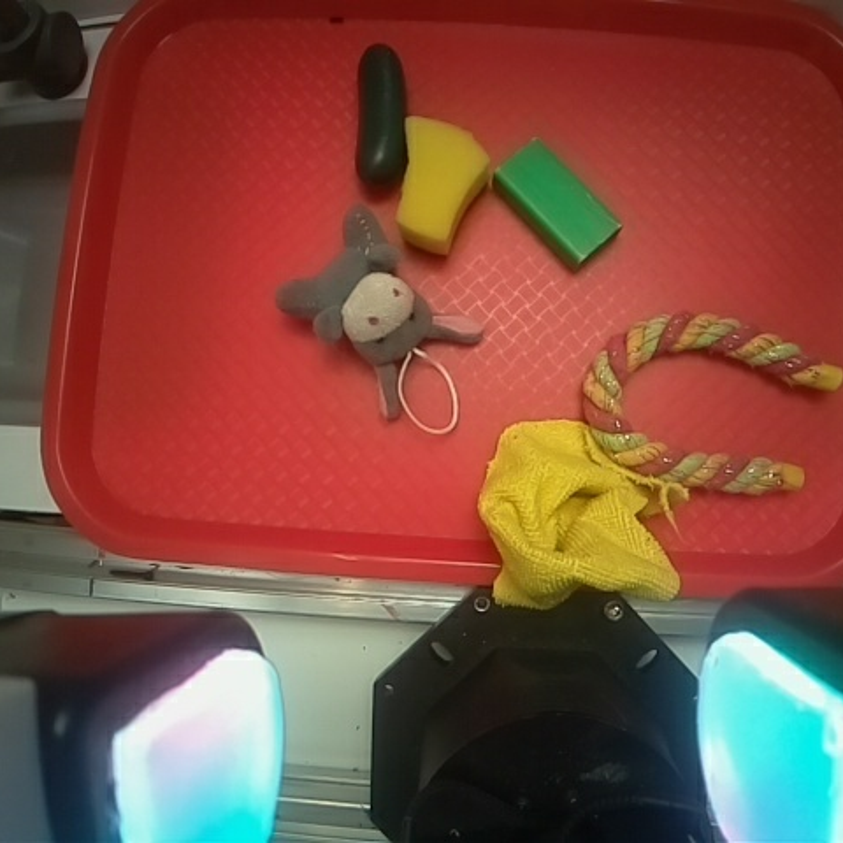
Please work out how wide the green block at x=557, y=201 is. Answer in centimetres. Roughly is fine. Number only.

3

I'm curious how long the green block at x=557, y=201 is. Answer in centimetres. Roughly is fine. Number only.

6

Checking: how far is the green block at x=557, y=201 from my camera right now? Answer in centimetres. Roughly is fine. Number only.

27

If you stretched a string from the green block at x=557, y=201 straight to the tray at x=204, y=439, how long would it be? Answer in centimetres. Roughly is fine. Number only.

21

Estimate how far from the lens the tray at x=204, y=439 is. Answer in centimetres. Roughly is fine. Number only.

28

